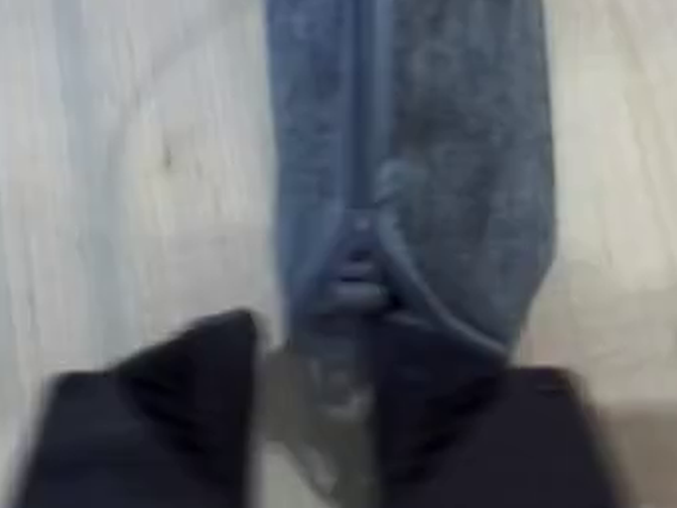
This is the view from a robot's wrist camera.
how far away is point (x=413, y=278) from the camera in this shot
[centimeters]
19.2 centimeters, roughly.
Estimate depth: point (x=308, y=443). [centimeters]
25.6 centimeters.
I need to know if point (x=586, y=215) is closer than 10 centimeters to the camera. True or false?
false
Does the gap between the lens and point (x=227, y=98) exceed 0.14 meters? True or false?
true
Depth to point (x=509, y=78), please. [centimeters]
I'd say 20.4 centimeters.
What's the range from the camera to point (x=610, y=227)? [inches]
I'd estimate 9.9 inches.
